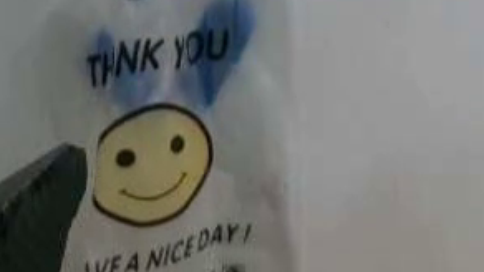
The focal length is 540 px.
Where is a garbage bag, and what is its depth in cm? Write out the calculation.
Location: (171, 198)
Opposite edges: (52, 84), (289, 81)
Apparent size = sqrt((289 - 52)^2 + (84 - 81)^2) = 237 px
Actual size ≈ 24.5 cm
Depth = focal length * actual size / apparent size = 540 * 24.5 / 237 = 55.8 cm
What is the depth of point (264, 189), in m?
0.56
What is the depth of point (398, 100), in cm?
53.2
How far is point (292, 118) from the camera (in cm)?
54.6
